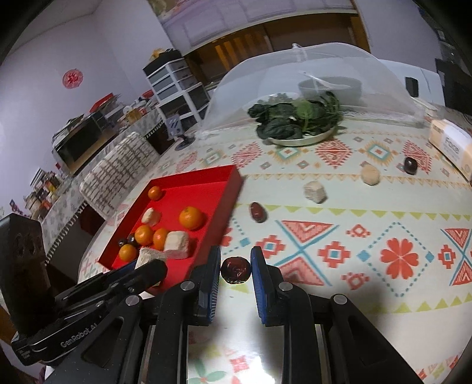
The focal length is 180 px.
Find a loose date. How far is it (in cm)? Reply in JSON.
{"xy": [257, 211], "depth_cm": 24.0}
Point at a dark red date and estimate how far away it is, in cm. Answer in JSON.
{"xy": [236, 270], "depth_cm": 11.4}
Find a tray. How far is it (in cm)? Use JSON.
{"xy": [203, 177], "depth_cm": 34.7}
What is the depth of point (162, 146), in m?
1.57
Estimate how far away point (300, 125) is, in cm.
32.9
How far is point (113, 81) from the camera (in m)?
1.35
